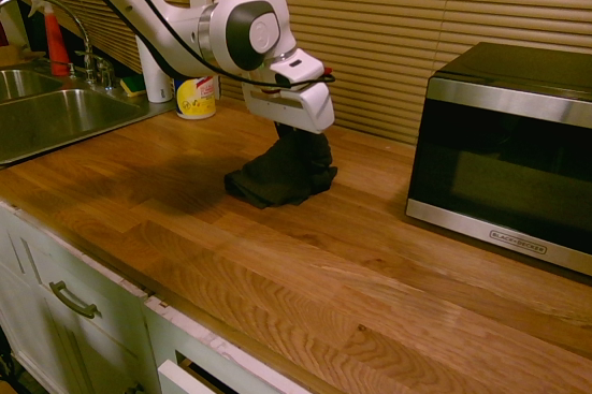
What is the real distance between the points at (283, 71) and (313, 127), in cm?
9.6
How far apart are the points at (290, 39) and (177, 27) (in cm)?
16.8
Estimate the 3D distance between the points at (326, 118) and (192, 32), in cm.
22.8
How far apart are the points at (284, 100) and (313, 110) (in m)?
0.075
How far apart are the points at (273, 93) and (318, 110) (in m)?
0.087
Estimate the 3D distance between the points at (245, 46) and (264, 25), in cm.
4.6
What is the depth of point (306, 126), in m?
0.674
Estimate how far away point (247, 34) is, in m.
0.536
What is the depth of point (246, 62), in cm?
55.5
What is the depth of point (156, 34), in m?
0.574
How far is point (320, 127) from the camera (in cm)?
64.9
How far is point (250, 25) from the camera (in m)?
0.534
